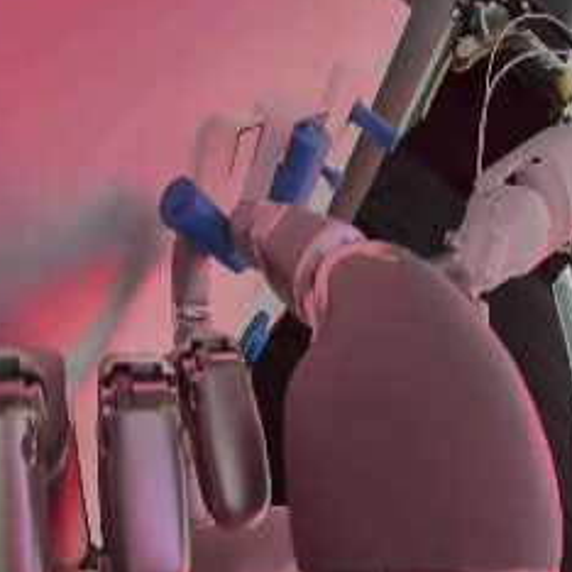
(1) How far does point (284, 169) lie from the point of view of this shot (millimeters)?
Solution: 160 millimeters.
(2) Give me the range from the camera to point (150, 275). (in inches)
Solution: That's 5 inches.
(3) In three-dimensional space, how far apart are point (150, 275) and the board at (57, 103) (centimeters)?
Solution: Roughly 8 centimeters.
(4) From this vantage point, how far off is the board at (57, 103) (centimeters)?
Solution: Roughly 6 centimeters from the viewpoint.
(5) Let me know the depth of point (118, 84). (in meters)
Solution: Close to 0.08 meters.
